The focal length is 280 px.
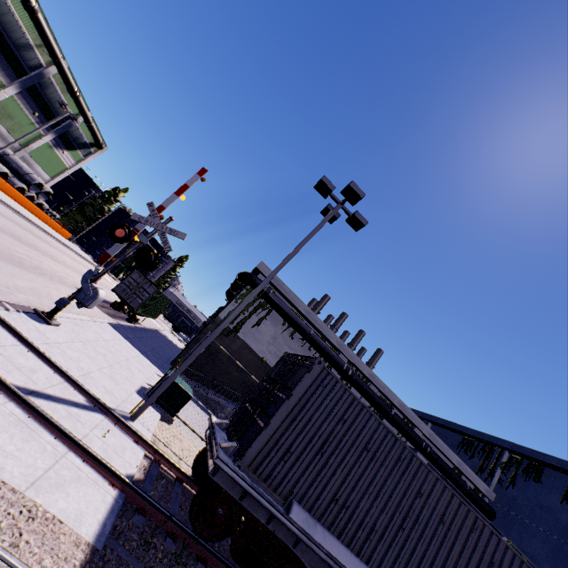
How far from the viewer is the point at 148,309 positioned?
81.1ft

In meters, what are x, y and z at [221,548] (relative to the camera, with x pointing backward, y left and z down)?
(-5.97, 1.31, 5.57)

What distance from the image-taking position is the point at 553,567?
21.0 meters

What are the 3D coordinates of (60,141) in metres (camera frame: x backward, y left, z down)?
(-40.78, 32.05, -20.45)

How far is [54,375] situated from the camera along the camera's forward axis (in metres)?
6.46

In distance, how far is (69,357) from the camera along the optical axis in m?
7.96

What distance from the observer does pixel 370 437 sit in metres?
6.33

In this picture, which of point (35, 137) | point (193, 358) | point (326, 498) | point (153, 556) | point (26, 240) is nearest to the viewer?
point (153, 556)

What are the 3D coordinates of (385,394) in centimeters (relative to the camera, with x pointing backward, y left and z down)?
(-2520, -902, 981)

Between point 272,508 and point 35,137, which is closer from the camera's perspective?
point 272,508

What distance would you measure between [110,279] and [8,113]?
2586 centimetres

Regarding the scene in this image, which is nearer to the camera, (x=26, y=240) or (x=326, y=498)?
(x=326, y=498)

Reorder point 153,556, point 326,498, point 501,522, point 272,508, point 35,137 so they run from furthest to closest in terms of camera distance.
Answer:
point 35,137 > point 501,522 > point 326,498 > point 272,508 > point 153,556

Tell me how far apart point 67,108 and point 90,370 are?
101ft

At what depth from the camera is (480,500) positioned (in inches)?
1004

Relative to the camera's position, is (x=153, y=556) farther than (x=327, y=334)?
No

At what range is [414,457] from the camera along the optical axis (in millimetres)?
6535

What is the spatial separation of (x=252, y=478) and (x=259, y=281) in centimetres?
1800

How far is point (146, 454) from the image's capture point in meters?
6.95

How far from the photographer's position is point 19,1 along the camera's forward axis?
1035 inches

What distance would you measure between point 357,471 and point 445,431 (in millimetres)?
37867

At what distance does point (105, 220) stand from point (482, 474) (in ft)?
260

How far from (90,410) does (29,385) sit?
1.46m
